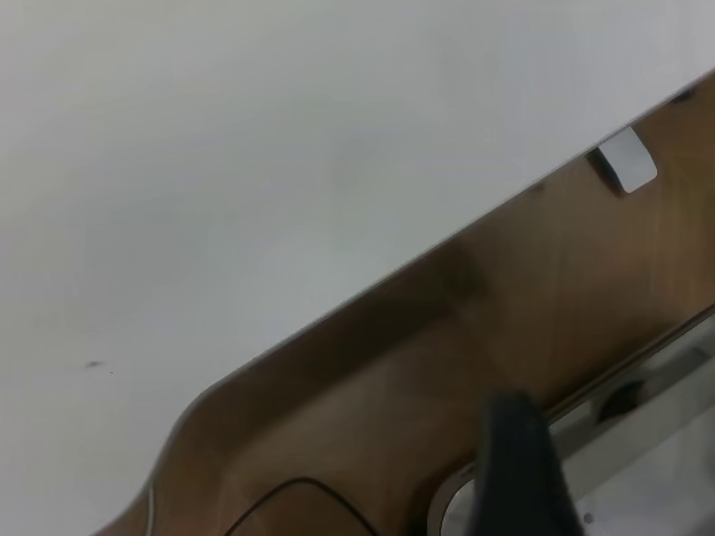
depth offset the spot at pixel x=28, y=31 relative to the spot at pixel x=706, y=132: -34.7 inches
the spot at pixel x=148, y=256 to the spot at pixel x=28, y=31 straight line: 4.7 inches
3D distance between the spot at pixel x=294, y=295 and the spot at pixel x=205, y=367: 1.9 inches
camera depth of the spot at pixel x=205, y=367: 13.8 inches
